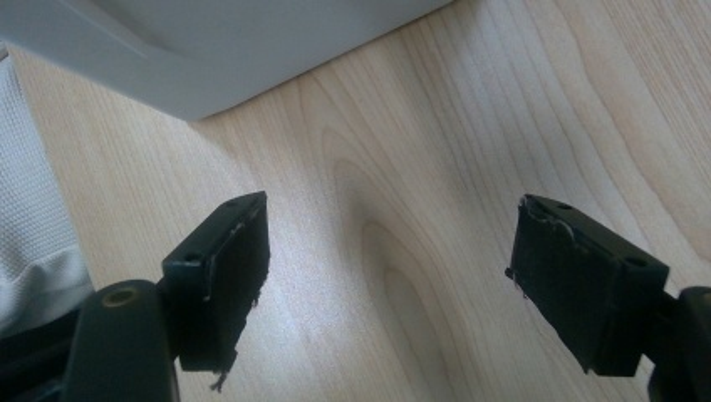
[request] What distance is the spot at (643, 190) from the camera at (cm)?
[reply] It's about 15.0 cm away.
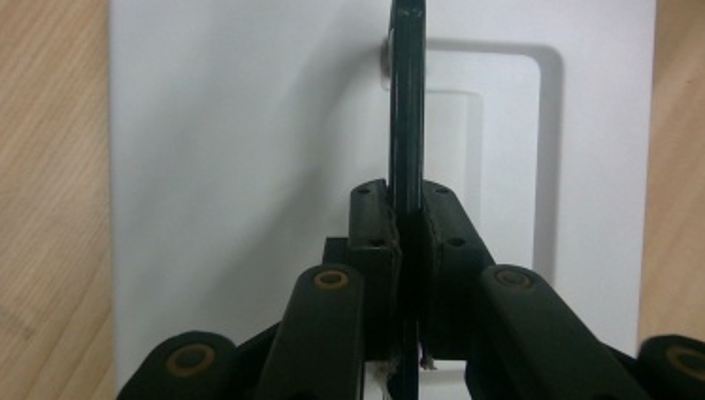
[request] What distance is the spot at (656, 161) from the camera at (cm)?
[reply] It's about 17.8 cm away.
